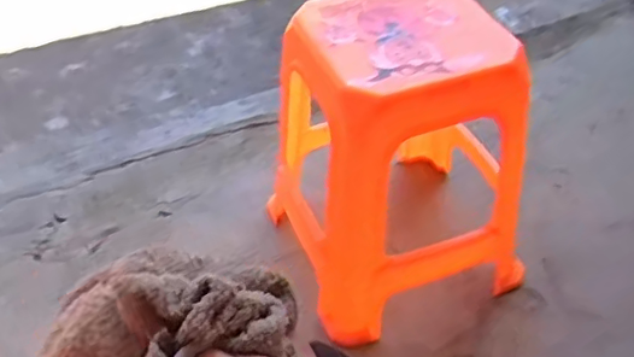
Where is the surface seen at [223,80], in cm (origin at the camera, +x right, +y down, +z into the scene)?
(-32.3, -34.0, 235.0)

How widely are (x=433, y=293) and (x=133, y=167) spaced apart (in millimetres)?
602

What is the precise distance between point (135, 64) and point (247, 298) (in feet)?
8.047

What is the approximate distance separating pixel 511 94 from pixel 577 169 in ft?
1.598

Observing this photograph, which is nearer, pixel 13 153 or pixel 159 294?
pixel 159 294

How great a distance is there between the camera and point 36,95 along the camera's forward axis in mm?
2264

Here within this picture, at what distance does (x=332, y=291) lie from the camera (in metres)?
1.008

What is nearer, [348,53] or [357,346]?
[348,53]

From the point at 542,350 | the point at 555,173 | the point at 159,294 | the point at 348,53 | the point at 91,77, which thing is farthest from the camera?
the point at 91,77

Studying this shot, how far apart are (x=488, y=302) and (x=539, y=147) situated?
1.368 feet

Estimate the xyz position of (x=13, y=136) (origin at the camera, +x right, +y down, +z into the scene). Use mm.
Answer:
(-980, -135, 2209)

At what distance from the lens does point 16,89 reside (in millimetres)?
2254

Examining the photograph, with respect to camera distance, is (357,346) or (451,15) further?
(357,346)

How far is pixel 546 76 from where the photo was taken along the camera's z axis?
59.16 inches

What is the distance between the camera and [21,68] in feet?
7.458

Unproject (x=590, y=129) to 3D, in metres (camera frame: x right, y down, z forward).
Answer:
(0.570, -0.102, 1.402)

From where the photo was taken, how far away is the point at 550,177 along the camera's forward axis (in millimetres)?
1332

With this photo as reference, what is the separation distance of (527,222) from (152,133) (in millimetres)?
916

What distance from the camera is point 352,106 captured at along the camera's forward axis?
83.9 cm

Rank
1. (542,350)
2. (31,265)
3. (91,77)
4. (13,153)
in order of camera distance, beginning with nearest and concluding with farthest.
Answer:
(542,350), (31,265), (13,153), (91,77)

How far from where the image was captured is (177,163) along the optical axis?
1.285 metres

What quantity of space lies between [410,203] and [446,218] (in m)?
0.080

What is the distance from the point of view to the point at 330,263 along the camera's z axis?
0.983 metres
